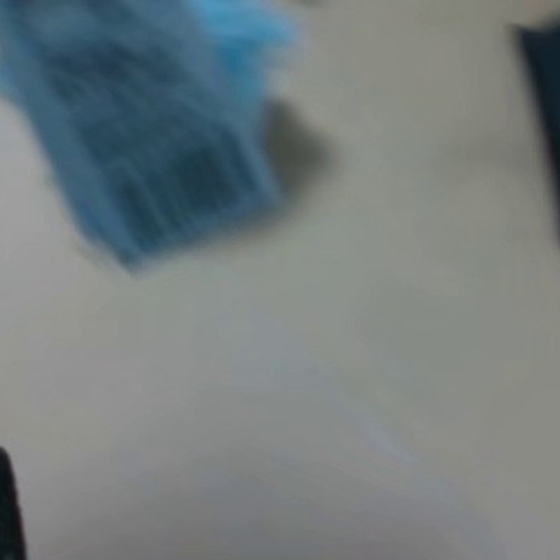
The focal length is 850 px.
Operator: remaining end effector advance to the blurred carton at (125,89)? Reply in plain English.
Robot: 7.0 centimeters more.
Operator: How far must the arm move sideways so the gripper is aligned with the blurred carton? Reply in plain English.
Robot: It comes to 4.3 centimeters to the left.
Operator: Say whether I should move up or down, in my camera's view, to point at the blurred carton. Reply in plain English.
Robot: Nudge it up.
